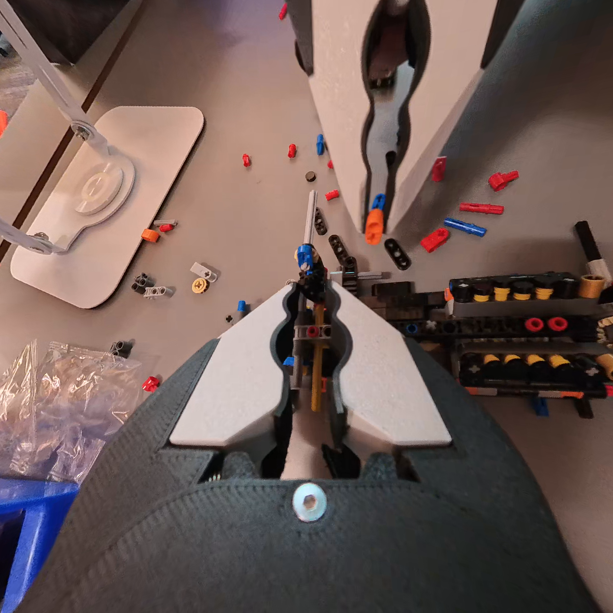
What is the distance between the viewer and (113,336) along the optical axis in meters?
0.227

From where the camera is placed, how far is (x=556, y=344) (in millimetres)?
114

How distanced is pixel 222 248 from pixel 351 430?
190 millimetres

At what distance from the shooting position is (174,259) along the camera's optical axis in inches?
9.21

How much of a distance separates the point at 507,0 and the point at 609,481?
18.8 cm

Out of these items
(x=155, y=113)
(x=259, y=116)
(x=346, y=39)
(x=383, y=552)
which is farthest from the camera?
(x=155, y=113)

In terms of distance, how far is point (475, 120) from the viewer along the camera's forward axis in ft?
0.618

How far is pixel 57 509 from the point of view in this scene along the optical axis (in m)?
0.138

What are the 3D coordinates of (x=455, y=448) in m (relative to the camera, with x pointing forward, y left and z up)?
(0.060, -0.034, -0.032)

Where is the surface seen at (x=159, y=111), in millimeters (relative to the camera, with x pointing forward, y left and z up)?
(304, 158, 210)

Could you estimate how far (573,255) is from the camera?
0.475 feet

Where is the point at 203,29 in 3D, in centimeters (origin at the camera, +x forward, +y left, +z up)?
(33.7, 12.3, 33.1)

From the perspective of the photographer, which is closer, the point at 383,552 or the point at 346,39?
the point at 383,552

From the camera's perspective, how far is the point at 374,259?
0.180m

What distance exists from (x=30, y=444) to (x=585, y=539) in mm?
341

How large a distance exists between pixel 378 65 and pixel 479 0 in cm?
7.3

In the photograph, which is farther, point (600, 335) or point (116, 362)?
point (116, 362)

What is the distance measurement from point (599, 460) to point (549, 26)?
280 millimetres

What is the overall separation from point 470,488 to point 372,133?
0.767 feet

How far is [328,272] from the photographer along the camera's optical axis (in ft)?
0.612

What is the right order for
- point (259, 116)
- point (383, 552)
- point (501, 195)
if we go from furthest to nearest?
1. point (259, 116)
2. point (501, 195)
3. point (383, 552)

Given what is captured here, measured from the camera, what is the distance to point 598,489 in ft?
0.372

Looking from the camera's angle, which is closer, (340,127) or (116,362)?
(340,127)
